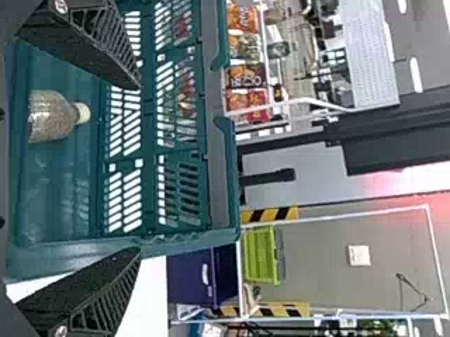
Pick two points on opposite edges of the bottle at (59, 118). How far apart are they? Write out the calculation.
True span: about 6.4 cm
Opposite edges: (59, 93), (59, 139)
Apparent span = 139 - 93 = 46 px
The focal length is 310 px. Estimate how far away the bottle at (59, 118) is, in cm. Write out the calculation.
Depth = focal length * true span / apparent span = 310 * 6.4 / 46 = 43.1 cm
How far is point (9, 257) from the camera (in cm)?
14.9
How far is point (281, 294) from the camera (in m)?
2.08
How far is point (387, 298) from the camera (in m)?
1.87
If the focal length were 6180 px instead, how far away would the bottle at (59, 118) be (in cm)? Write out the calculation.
Depth = focal length * true span / apparent span = 6180 * 6.4 / 46 = 859.8 cm
